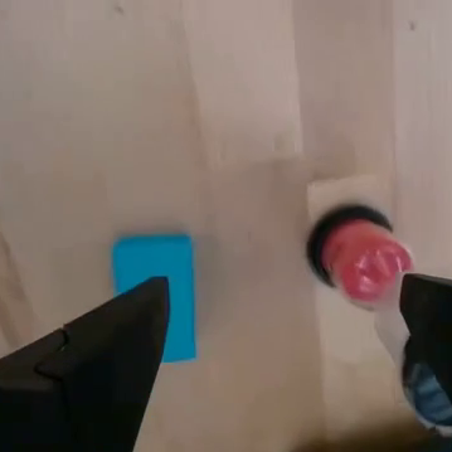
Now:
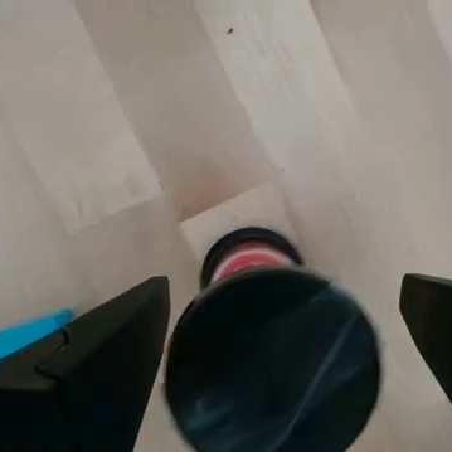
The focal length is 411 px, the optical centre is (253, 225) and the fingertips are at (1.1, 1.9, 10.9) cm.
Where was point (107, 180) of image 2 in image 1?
[258, 133]
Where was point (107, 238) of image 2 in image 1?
[242, 182]
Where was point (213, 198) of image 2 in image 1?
[340, 168]
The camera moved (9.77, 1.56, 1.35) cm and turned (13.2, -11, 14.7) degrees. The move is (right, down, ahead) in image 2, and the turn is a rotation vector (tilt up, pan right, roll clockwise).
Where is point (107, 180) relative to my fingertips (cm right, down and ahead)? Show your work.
In image 1: (258, 133)
Lens distortion: small
With the camera's turn undone = (258, 133) rotated by (-13.2, 11, -14.7) degrees = (325, 219)
Disparity in x = 325 - 107 = 218 px
Pixels from centre = 325 - 253 = 72 px
Depth = (focal length × move right - pixels from centre × move ahead) / disparity = (411 × 9.77 - 72 × 1.35) / 218 = (4015.47 - 97.2) / 218 = 3918.27 / 218 = 18.0 cm
Right of the camera = (x - centre x) × depth / focal length = (107 - 253) × 18.0 / 411 = -6.4 cm
Down from the camera = (y - centre y) × depth / focal length = (180 - 225) × 18.0 / 411 = -2.0 cm
From the fingertips = (right, down, depth) - fingertips = (-6.4, -2.0, 18.0) - (1.1, 1.9, 10.9) = (-7.5, -3.9, 7.1) cm
Would the fingertips close on that exact spot? no
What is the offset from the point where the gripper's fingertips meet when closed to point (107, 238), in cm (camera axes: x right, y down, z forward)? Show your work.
In image 1: (242, 182)
Lens distortion: small
With the camera's turn undone = (242, 182) rotated by (-13.2, 11, -14.7) degrees = (323, 270)
Disparity in x = 323 - 107 = 216 px
Pixels from centre = 323 - 253 = 70 px
Depth = (focal length × move right - pixels from centre × move ahead) / disparity = (411 × 9.77 - 70 × 1.35) / 216 = (4015.47 - 94.5) / 216 = 3920.97 / 216 = 18.2 cm
Right of the camera = (x - centre x) × depth / focal length = (107 - 253) × 18.2 / 411 = -6.5 cm
Down from the camera = (y - centre y) × depth / focal length = (238 - 225) × 18.2 / 411 = 0.6 cm
From the fingertips = (right, down, depth) - fingertips = (-6.5, 0.6, 18.2) - (1.1, 1.9, 10.9) = (-7.6, -1.3, 7.3) cm
Would the fingertips close on that exact spot? no
